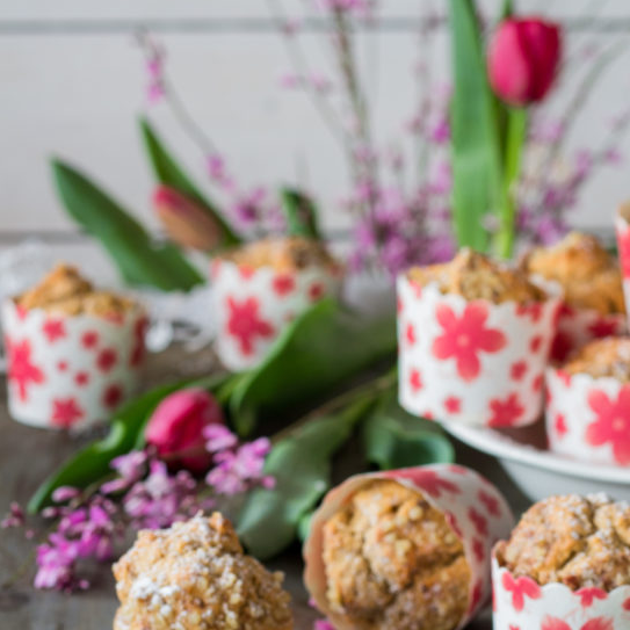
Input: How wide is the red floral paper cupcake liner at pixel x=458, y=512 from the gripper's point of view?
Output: 6 cm wide.
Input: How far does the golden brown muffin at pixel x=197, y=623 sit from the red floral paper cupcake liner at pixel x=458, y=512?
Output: roughly 10 cm
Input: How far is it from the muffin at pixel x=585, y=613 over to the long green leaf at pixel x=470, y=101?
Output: About 34 cm, straight-line.
